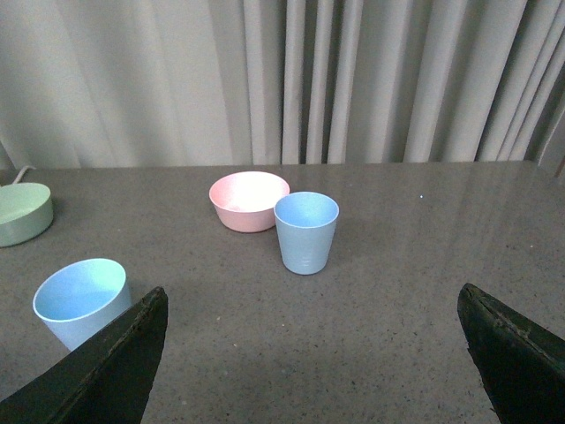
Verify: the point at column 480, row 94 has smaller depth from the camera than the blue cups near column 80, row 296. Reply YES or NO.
NO.
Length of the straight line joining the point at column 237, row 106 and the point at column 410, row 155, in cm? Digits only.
35.9
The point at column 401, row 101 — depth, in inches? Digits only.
26.1
